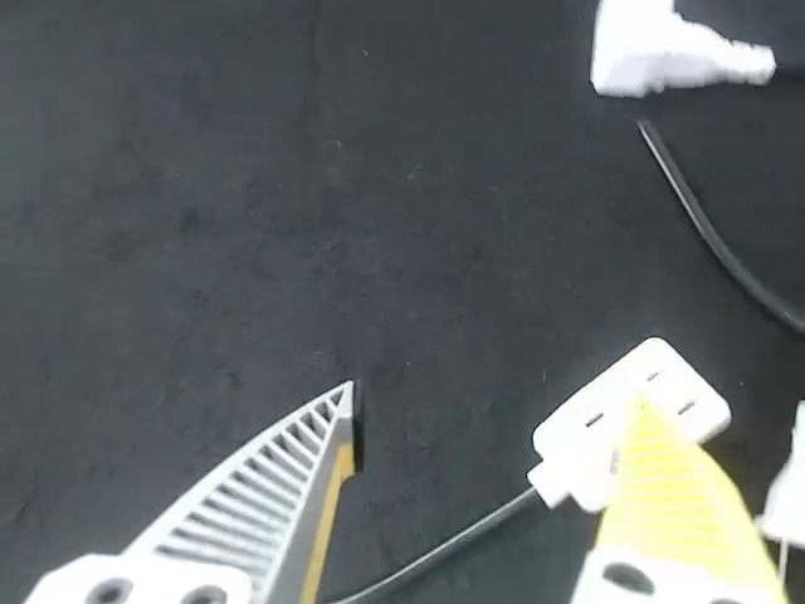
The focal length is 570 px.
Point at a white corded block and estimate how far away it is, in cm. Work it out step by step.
Location: (647, 49)
Endpoints: (593, 48), (770, 48)
Apparent span = 770 − 593 = 177 px
Actual span ≈ 6.1 cm
Depth = focal length × actual span / apparent span = 570 × 6.1 / 177 = 19.6 cm
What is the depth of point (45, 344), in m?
0.238
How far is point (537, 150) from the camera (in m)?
0.212
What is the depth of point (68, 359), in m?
0.233
